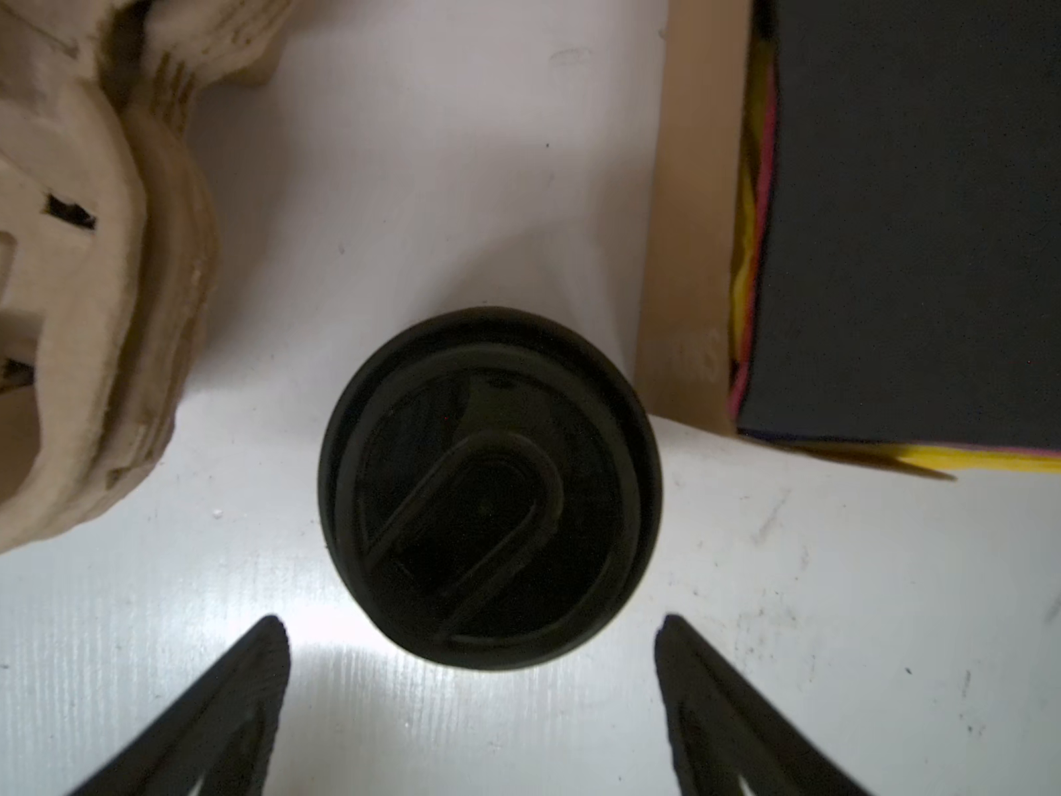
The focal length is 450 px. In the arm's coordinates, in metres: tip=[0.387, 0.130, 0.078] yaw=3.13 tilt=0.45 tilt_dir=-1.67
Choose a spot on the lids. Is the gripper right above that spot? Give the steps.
Lids: at (492, 489)
Where the gripper would land: (464, 617)
Gap right in the picture ≈ 0.007 m
Gap up in the picture ≈ 0.029 m
Picture right, in the arm's axes = (cos(yaw), sin(yaw)) = (cos(3.13), sin(3.13)) = (-1.000, 0.012)
Picture up, in the arm's axes = (-sin(yaw), cos(yaw)) = (-0.012, -1.000)
Move = gap right × picture right + gap up × picture up = 0.007 × (-1.000, 0.012) + 0.029 × (-0.012, -1.000) = (-0.007, -0.029) m
Target = tip + move = (0.387, 0.130) + (-0.007, -0.029) = (0.380, 0.101) m
Distance to move = √((-0.007)² + (-0.029)²) = 0.030 m
Lined up (within 0.02 m)? 0.030 ≥ 0.02, so no
